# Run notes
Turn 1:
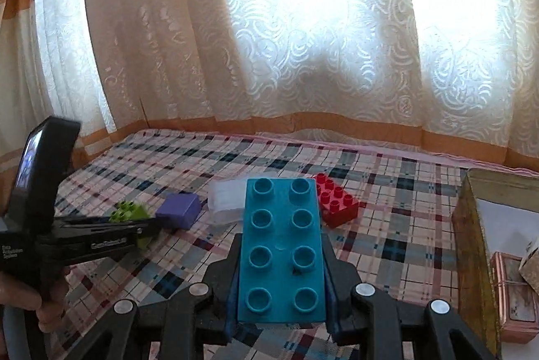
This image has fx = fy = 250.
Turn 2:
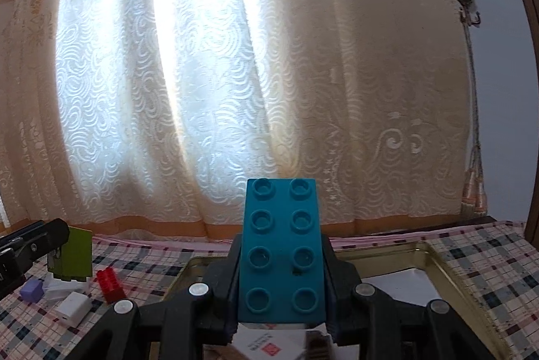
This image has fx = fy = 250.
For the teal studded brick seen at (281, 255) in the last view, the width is 31 millimeters.
